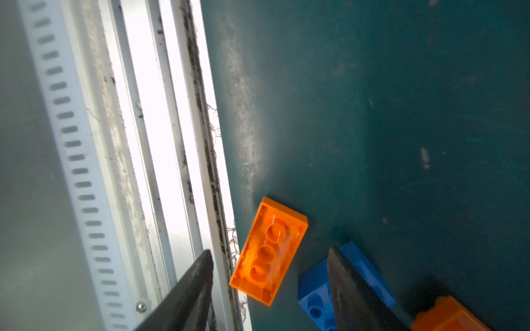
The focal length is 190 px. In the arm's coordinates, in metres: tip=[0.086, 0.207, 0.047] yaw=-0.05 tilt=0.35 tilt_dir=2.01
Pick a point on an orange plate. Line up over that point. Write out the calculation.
Orange plate: pixel (278, 228)
Where the gripper would land: (270, 230)
Error right in the image ≈ 0.005 m
Error up in the image ≈ 0.001 m
Image right, in the arm's axes = (cos(yaw), sin(yaw)) = (cos(-0.05), sin(-0.05)) = (0.999, -0.050)
Image up, in the arm's axes = (-sin(yaw), cos(yaw)) = (0.050, 0.999)
Move = error right × image right + error up × image up = 0.005 × (0.999, -0.050) + 0.001 × (0.050, 0.999) = (0.005, 0.001) m
Goal = tip + move = (0.086, 0.207) + (0.005, 0.001) = (0.091, 0.208) m
Length of the move = √(0.005² + 0.001²) = 0.005 m
Lined up before moving (within 0.02 m)? 0.005 < 0.02, so yes
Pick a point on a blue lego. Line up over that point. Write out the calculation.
Blue lego: pixel (315, 304)
Where the gripper would land: (270, 230)
Error right in the image ≈ 0.029 m
Error up in the image ≈ -0.039 m
Image right, in the arm's axes = (cos(yaw), sin(yaw)) = (cos(-0.05), sin(-0.05)) = (0.999, -0.050)
Image up, in the arm's axes = (-sin(yaw), cos(yaw)) = (0.050, 0.999)
Move = error right × image right + error up × image up = 0.029 × (0.999, -0.050) + (-0.039) × (0.050, 0.999) = (0.027, -0.040) m
Goal = tip + move = (0.086, 0.207) + (0.027, -0.040) = (0.113, 0.167) m
Length of the move = √(0.027² + (-0.040)²) = 0.048 m
Lined up before moving (within 0.02 m)? 0.048 ≥ 0.02, so no
